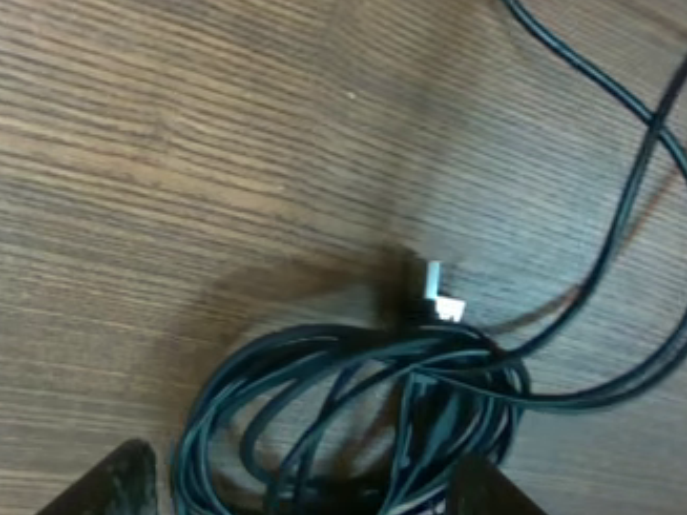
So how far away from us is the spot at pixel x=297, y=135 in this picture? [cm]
19.1
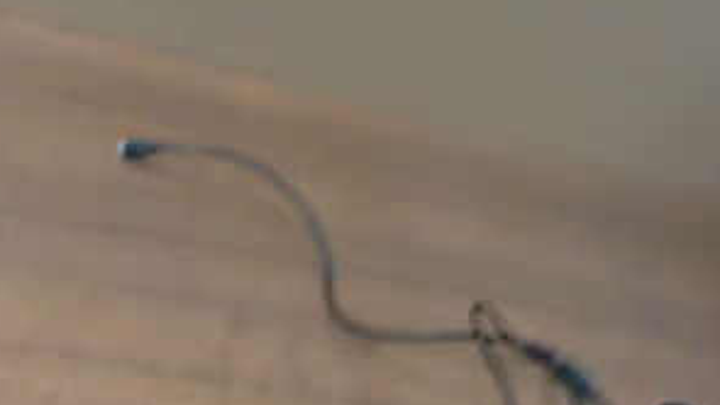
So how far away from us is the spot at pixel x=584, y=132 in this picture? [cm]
72.9
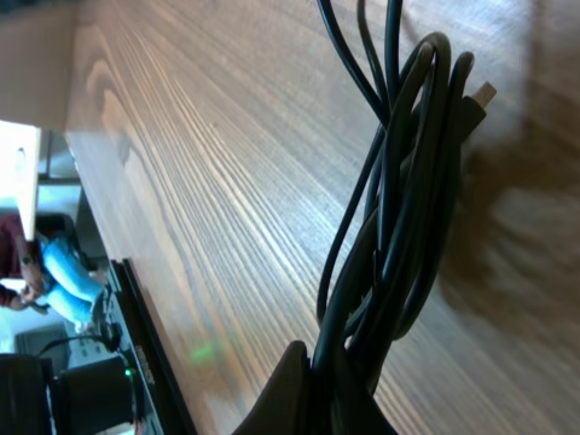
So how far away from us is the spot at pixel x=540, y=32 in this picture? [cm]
12.5
